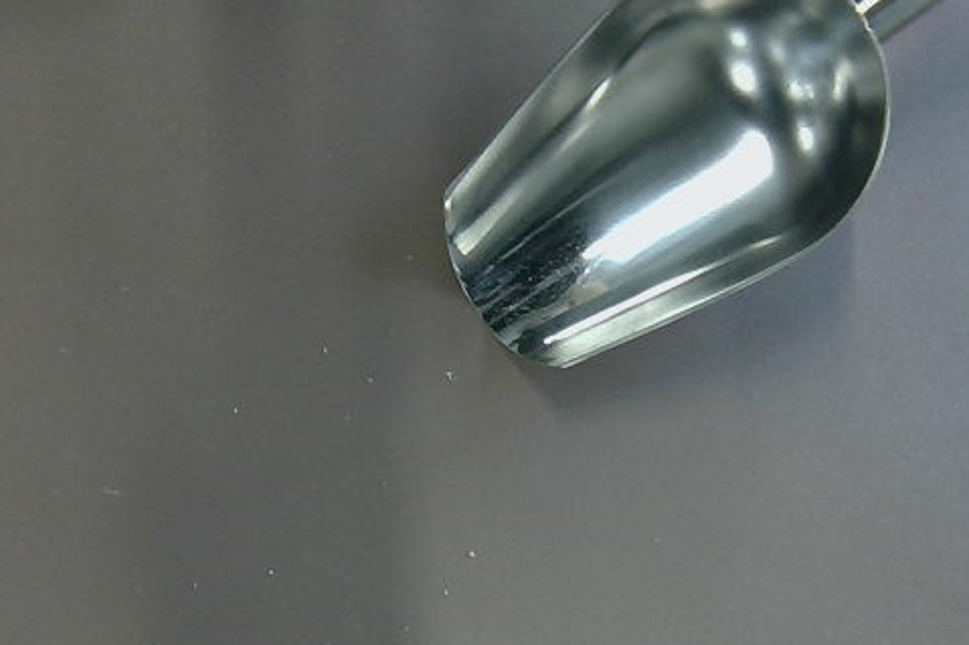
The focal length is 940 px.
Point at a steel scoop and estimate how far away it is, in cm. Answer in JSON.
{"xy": [672, 162], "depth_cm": 30.3}
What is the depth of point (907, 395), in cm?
33.1
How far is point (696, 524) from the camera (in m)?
0.331
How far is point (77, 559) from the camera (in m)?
0.328
